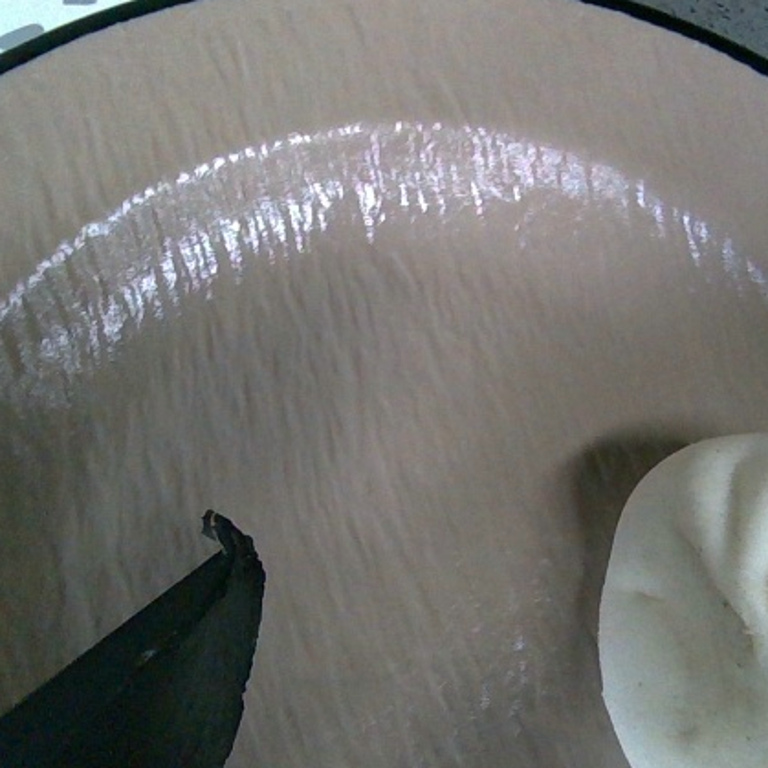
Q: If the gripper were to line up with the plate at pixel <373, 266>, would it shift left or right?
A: left
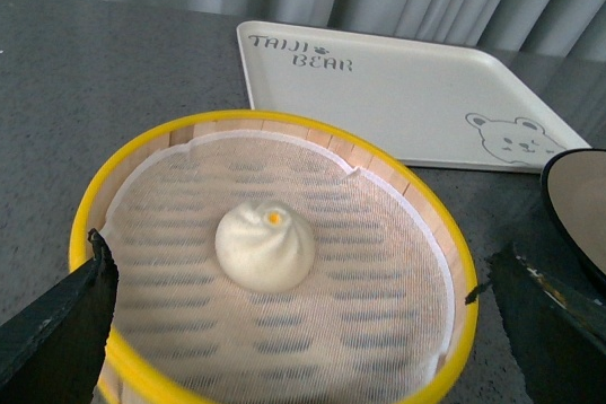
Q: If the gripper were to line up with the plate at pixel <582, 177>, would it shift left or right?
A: right
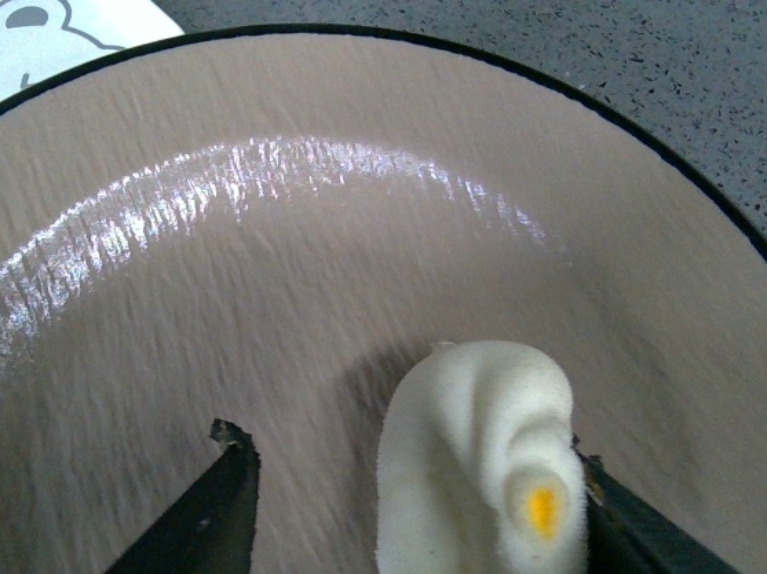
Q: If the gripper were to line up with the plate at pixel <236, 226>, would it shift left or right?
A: left
